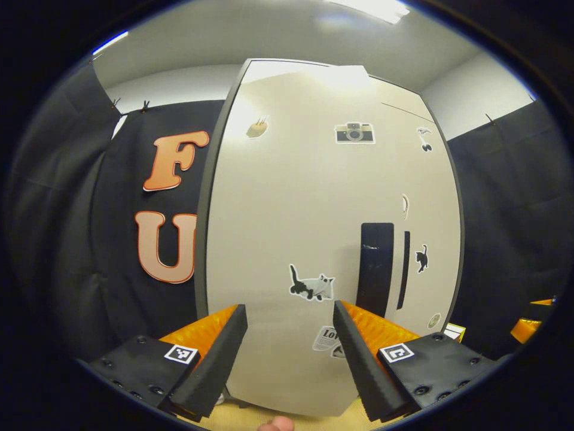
**Question:** Would you say the spot at (338,143) lies more than 40 cm from where the camera is?
**Answer:** No.

**Question:** Give me the range from the camera to the spot at (142,194). Measure in cm.
**Answer:** 62.8 cm.

**Question:** From the camera's viewpoint, is the spot at (219,149) closer in than the spot at (226,334)?
**Answer:** No.

**Question:** Looking at this photo, what's the depth of the spot at (159,129)? Measure in cm.
**Answer:** 68.6 cm.

**Question:** Next, the distance between the spot at (226,334) and the spot at (366,203). Measure in cm.
**Answer:** 26.5 cm.

**Question:** Distance, the spot at (338,143) to the spot at (159,129)? Measure in cm.
**Answer:** 87.9 cm.

**Question:** Along the viewing direction, how far away is the spot at (299,229)? Measure in cm.
**Answer:** 26.3 cm.

